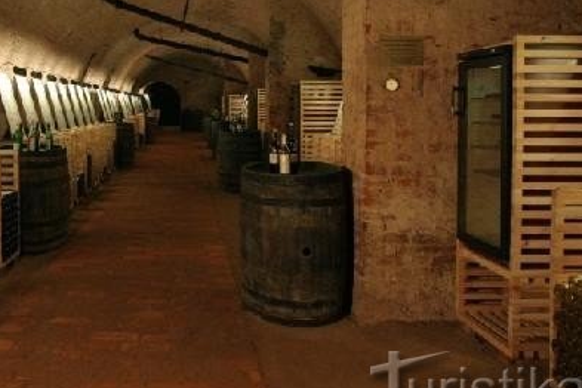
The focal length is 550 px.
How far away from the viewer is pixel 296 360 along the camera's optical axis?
11.5 ft

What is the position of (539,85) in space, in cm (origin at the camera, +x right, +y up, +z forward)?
(141, 65, 343)

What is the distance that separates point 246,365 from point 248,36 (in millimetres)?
11537

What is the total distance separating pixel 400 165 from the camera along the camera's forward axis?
13.3 feet

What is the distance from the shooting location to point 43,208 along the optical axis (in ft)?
17.9

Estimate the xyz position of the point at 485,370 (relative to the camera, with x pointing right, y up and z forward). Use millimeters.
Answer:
(1085, -1002, 3589)

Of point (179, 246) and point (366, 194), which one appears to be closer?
point (366, 194)

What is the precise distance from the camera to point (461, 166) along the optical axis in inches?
159

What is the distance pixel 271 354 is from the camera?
3.55m

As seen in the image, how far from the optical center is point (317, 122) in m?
8.76

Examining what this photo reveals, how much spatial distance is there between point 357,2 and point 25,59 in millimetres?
6728

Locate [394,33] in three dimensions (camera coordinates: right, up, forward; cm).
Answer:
(71, 113, 393)

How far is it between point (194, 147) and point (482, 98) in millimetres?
15464

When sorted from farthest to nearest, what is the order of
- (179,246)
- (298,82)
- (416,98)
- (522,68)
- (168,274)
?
(298,82)
(179,246)
(168,274)
(416,98)
(522,68)

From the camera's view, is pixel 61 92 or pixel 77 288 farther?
pixel 61 92

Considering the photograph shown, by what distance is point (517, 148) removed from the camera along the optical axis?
349cm

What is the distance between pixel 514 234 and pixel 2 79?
688 cm

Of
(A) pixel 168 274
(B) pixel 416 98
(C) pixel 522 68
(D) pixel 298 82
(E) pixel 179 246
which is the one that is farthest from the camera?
(D) pixel 298 82

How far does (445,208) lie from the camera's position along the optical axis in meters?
4.16

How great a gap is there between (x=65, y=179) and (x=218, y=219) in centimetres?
225

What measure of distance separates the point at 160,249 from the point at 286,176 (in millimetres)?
2438

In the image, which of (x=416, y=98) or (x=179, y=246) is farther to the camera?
(x=179, y=246)

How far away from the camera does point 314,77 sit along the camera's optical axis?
31.8 ft
